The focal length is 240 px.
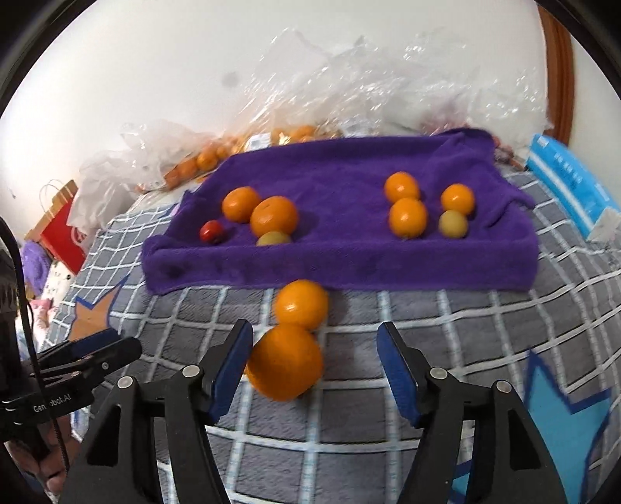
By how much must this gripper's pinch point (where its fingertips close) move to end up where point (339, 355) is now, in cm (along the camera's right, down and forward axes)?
(1.4, 1.9, 0.8)

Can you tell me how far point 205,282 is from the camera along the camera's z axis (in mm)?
192

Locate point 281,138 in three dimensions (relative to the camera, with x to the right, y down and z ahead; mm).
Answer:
(-52, -195, 333)

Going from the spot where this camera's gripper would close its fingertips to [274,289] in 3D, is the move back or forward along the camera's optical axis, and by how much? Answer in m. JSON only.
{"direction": "forward", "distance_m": 0.050}

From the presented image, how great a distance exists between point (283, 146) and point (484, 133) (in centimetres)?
28.4

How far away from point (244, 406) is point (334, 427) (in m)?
0.05

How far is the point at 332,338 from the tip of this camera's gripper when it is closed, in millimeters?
22

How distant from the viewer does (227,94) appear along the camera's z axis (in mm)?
366

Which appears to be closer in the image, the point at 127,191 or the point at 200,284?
the point at 200,284

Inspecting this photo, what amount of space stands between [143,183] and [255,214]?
33.2 cm

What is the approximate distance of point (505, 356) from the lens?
0.11 m

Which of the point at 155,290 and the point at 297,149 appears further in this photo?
the point at 297,149

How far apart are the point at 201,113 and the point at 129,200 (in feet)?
0.95

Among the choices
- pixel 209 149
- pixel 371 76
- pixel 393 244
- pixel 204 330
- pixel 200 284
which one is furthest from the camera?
pixel 209 149

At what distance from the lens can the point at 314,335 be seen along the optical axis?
0.490 ft

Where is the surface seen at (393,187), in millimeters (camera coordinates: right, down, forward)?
(72, -70, 202)

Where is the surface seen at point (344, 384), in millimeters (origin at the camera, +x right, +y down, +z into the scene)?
(17, 69, 124)

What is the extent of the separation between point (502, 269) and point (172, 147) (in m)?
0.47

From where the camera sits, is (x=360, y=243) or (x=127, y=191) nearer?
(x=360, y=243)

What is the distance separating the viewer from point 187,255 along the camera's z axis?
17.5cm

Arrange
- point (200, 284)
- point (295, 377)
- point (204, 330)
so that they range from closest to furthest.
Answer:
point (295, 377)
point (204, 330)
point (200, 284)

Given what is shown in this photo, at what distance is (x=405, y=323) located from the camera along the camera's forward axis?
0.470 ft

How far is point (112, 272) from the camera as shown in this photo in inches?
9.66

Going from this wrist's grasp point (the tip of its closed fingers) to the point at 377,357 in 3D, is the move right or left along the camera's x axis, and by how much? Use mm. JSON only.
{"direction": "right", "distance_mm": 36}

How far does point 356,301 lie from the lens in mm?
162

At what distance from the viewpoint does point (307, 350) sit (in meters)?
0.11

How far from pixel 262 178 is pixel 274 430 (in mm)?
280
